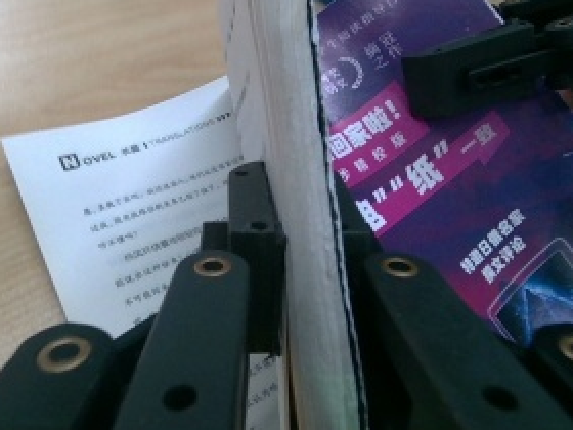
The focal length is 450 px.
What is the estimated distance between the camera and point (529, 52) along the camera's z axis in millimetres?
152

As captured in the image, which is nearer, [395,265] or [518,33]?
[395,265]

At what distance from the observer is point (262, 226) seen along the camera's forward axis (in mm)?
84

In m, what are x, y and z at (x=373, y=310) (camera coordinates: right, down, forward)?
(0.013, 0.015, 0.071)

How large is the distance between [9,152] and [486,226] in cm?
17.3

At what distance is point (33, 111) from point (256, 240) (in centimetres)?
13.5

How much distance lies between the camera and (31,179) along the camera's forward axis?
149 millimetres

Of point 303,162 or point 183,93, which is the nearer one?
point 303,162

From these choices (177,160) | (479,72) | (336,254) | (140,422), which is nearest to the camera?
(140,422)

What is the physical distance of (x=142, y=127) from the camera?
0.582 feet

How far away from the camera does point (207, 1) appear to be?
0.811 ft

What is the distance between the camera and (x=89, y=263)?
138 mm

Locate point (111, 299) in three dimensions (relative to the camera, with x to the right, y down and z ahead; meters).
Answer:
(-0.054, 0.026, 0.133)

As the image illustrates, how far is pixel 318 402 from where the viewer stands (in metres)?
0.07

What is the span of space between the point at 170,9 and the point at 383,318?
8.73 inches

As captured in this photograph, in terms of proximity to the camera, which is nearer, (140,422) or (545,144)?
(140,422)

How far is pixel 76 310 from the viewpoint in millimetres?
129

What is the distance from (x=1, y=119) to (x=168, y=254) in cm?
8.6

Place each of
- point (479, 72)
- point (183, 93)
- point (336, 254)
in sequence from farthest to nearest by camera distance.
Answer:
point (183, 93) → point (479, 72) → point (336, 254)

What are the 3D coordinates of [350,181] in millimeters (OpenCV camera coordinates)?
(23, -12, 161)

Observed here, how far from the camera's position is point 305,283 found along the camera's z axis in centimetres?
7.7

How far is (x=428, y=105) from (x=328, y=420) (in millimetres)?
121

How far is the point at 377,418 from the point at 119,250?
0.10 metres
